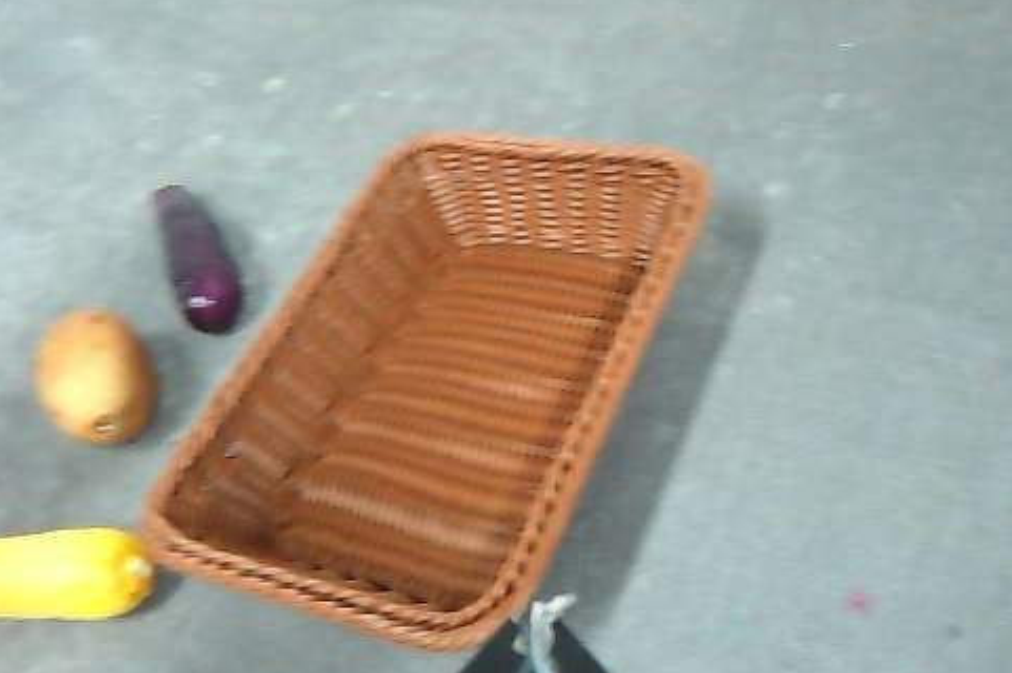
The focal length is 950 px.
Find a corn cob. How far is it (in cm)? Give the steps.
Location: (36, 577)
Opposite edges: (32, 535), (32, 619)
Size in pixels = 619 − 535 = 84 px
True size ≈ 4.0 cm
Distance = focal length × true size ÷ size in pixels = 950 × 4.0 ÷ 84 = 45.2 cm
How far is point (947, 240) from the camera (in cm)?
49.7
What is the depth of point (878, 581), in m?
0.399
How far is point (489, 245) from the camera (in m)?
0.554
